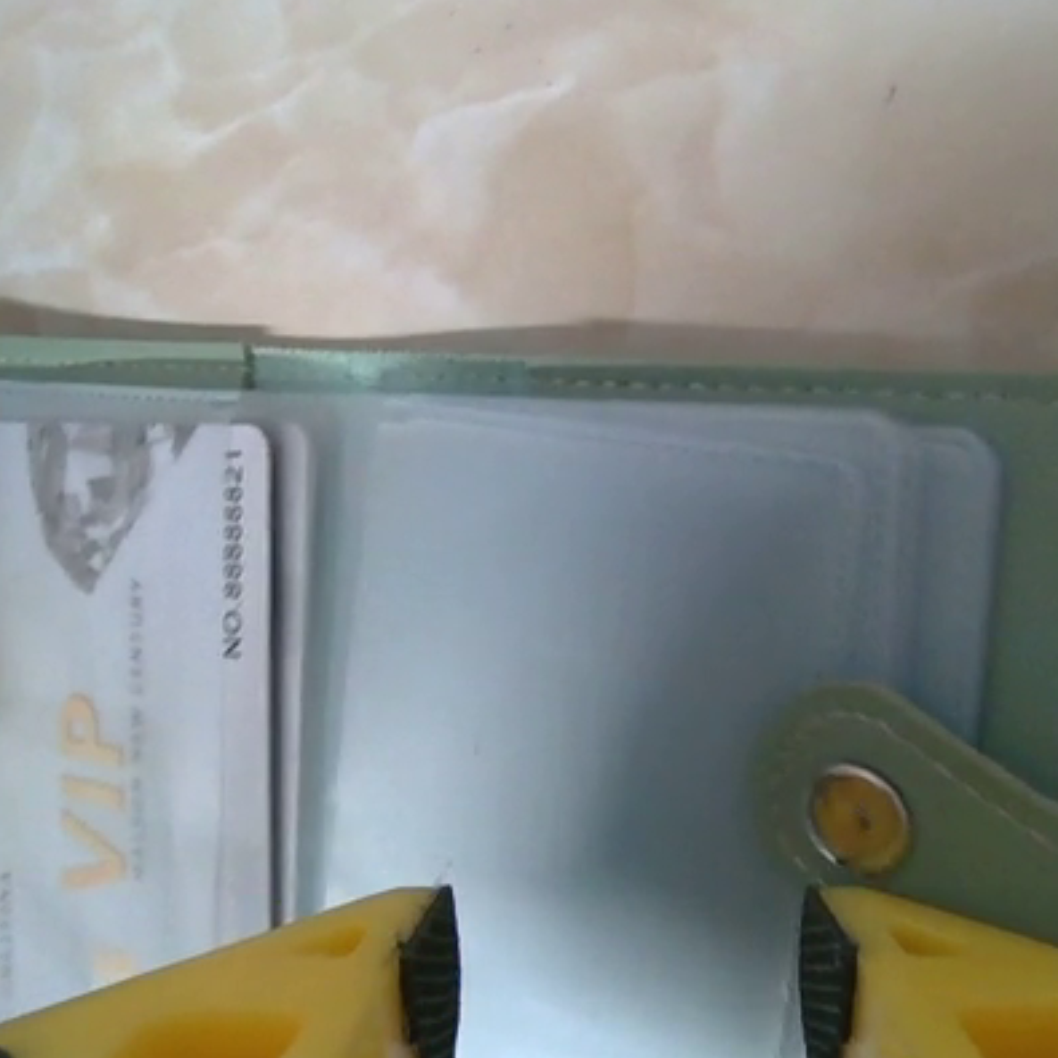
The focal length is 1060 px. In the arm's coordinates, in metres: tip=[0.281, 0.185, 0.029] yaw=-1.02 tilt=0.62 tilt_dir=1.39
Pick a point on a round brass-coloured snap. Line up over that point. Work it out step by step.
Round brass-coloured snap: pixel (858, 818)
Spot straight below the gripper: (711, 874)
Offset right in the picture ≈ 0.017 m
Offset up in the picture ≈ 0.010 m
Picture right, in the arm's axes = (cos(yaw), sin(yaw)) = (cos(-1.02), sin(-1.02)) = (0.523, -0.852)
Picture up, in the arm's axes = (-sin(yaw), cos(yaw)) = (0.852, 0.523)
Move = offset right · picture right + offset up · picture up = 0.017 · (0.523, -0.852) + 0.010 · (0.852, 0.523) = (0.017, -0.009) m
New position = tip + move = (0.281, 0.185) + (0.017, -0.009) = (0.298, 0.176) m
Distance to move = √(0.017² + (-0.009)²) = 0.019 m
Lined up before the move (within 0.02 m)? 0.019 < 0.02, so yes
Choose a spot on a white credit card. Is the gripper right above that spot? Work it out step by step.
White credit card: pixel (116, 537)
Spot straight below the gripper: (711, 874)
Offset right in the picture ≈ -0.077 m
Offset up in the picture ≈ 0.035 m
Picture right, in the arm's axes = (cos(yaw), sin(yaw)) = (cos(-1.02), sin(-1.02)) = (0.523, -0.852)
Picture up, in the arm's axes = (-sin(yaw), cos(yaw)) = (0.852, 0.523)
Move = offset right · picture right + offset up · picture up = -0.077 · (0.523, -0.852) + 0.035 · (0.852, 0.523) = (-0.010, 0.084) m
New position = tip + move = (0.281, 0.185) + (-0.010, 0.084) = (0.271, 0.269) m
Distance to move = √((-0.010)² + 0.084²) = 0.085 m
Lined up (within 0.02 m)? 0.085 ≥ 0.02, so no
